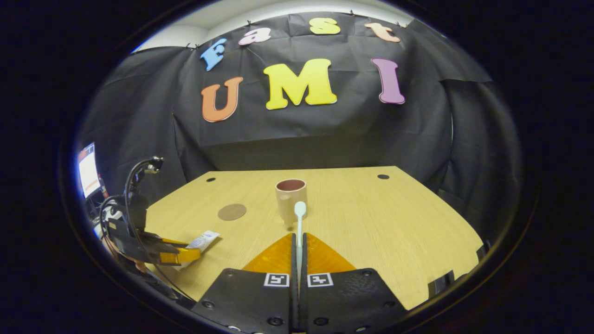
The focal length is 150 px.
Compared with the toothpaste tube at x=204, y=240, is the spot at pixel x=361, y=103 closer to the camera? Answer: No.
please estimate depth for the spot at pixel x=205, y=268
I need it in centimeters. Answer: 18.5 cm.
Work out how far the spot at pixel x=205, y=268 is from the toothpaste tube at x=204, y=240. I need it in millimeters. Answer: 79 mm.
